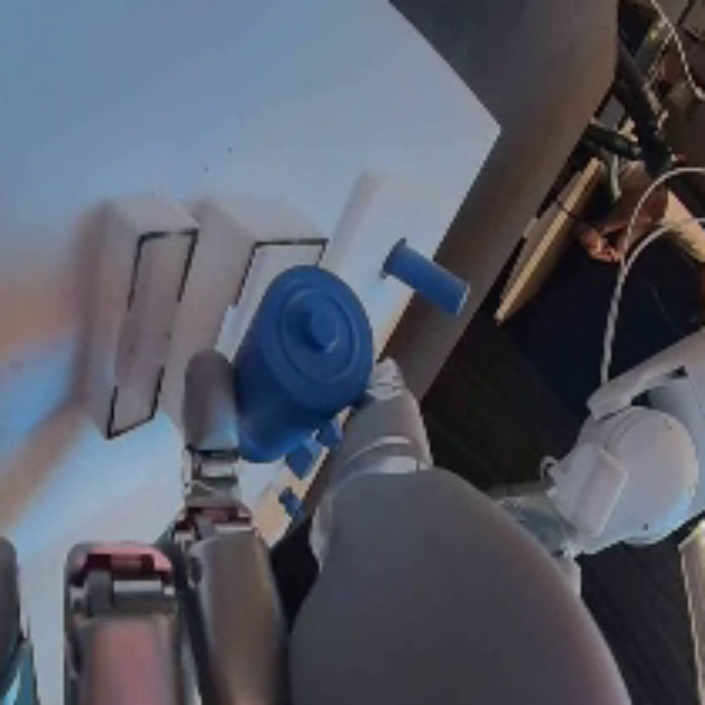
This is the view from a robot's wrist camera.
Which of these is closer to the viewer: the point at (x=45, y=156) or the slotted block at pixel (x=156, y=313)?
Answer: point at (x=45, y=156)
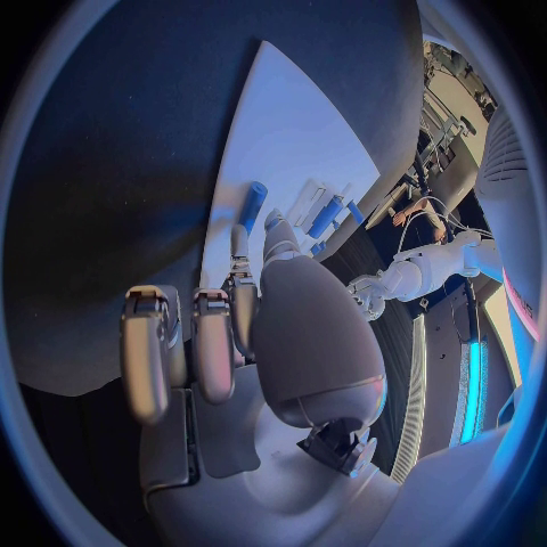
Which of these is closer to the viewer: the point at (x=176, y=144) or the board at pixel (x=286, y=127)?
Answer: point at (x=176, y=144)
